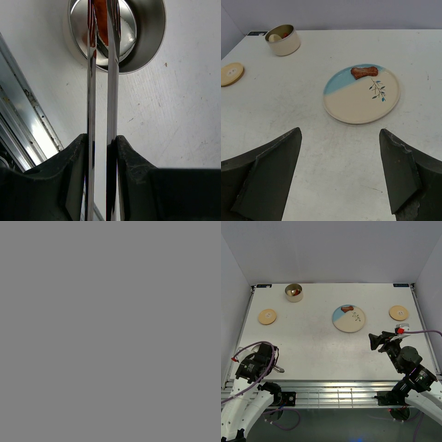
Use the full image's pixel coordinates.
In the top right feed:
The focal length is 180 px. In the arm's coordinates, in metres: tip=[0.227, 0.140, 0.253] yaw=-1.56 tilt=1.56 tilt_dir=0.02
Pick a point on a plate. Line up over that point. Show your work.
Plate: pixel (361, 106)
Where the gripper would land: (371, 200)
Error right in the image ≈ -0.011 m
Error up in the image ≈ 0.219 m
Image right, in the arm's axes = (cos(yaw), sin(yaw)) = (cos(-1.56), sin(-1.56)) = (0.011, -1.000)
Image up, in the arm's axes = (-sin(yaw), cos(yaw)) = (1.000, 0.011)
Move = error right × image right + error up × image up = -0.011 × (0.011, -1.000) + 0.219 × (1.000, 0.011) = (0.219, 0.013) m
Target = tip + move = (0.227, 0.140) + (0.219, 0.013) = (0.446, 0.153) m
Length of the move = √(0.219² + 0.013²) = 0.219 m
Lined up to begin with (within 0.02 m)? 0.219 ≥ 0.02, so no
